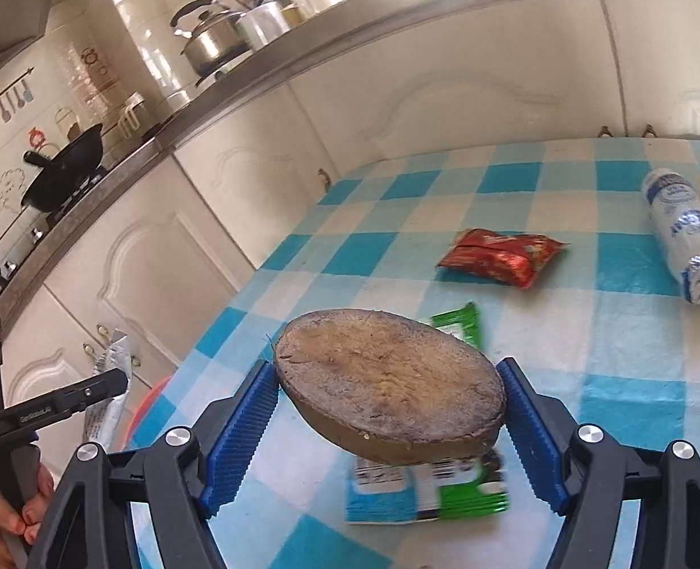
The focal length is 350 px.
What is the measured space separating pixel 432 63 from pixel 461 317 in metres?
0.29

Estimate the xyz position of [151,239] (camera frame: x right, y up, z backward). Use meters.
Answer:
(-0.447, 0.096, -0.690)

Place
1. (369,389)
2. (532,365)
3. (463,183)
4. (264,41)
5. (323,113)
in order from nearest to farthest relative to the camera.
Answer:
1. (369,389)
2. (532,365)
3. (463,183)
4. (323,113)
5. (264,41)

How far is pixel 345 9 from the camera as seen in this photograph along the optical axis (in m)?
0.29

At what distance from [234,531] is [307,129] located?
0.49 meters

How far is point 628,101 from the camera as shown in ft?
0.76

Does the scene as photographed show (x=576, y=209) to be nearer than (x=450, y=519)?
No

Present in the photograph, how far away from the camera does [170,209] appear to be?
2.360 ft

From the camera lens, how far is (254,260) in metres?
0.88

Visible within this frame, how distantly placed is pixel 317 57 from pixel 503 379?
42.8cm

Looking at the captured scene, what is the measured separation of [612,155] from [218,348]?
0.41 metres

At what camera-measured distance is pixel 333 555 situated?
0.13 m

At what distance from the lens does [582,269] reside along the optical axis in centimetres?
18.3

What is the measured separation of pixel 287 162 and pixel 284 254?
9.72 inches

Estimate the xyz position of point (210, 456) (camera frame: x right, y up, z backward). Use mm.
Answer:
(-34, -40, -71)

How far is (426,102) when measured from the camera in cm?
36.4

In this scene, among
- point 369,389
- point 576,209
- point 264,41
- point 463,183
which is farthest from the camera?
point 264,41

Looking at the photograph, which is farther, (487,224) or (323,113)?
(323,113)

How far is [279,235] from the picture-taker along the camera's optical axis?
731 millimetres

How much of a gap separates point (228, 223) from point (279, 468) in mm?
716

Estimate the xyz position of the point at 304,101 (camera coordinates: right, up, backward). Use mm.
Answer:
(-70, 255, -441)

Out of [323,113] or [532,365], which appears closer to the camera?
[532,365]

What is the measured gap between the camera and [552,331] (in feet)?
0.55
